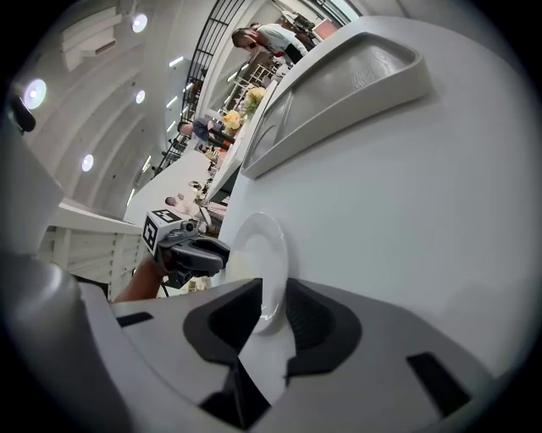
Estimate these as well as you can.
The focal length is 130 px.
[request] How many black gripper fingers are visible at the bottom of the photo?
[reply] There are two black gripper fingers.
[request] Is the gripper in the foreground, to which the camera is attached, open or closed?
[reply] It is open.
[request] Which is nearest the camera out of point (168,170) and point (369,187)?
[reply] Point (369,187)
[request] At what distance from the camera does point (283,131) appear?
[reply] Approx. 18.8 cm
[request] how far away is the plate at (258,249) from the camera in this shot
[reply] Approx. 16.3 cm
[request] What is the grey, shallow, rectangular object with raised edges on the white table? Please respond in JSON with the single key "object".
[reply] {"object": "tray"}
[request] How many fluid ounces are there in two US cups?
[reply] 16 fluid ounces
